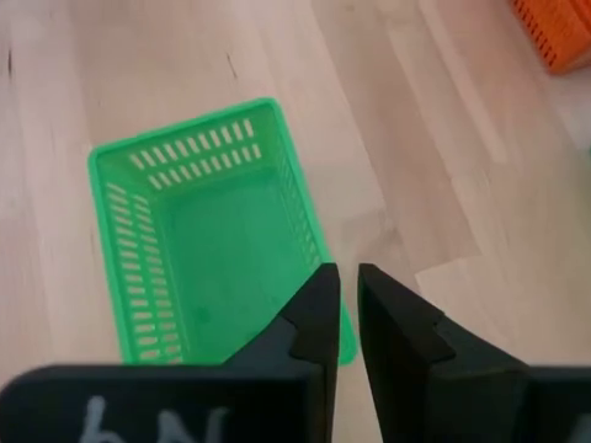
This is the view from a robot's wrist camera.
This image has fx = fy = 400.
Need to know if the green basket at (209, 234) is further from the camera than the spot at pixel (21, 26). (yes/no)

no

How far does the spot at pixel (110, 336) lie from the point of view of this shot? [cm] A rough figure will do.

About 25 cm from the camera.

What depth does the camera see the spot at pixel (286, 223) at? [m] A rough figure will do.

About 0.26 m from the camera.

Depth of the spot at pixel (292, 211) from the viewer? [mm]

It's 249 mm away.

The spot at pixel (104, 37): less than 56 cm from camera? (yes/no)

yes

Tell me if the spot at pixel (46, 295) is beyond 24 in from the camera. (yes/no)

no

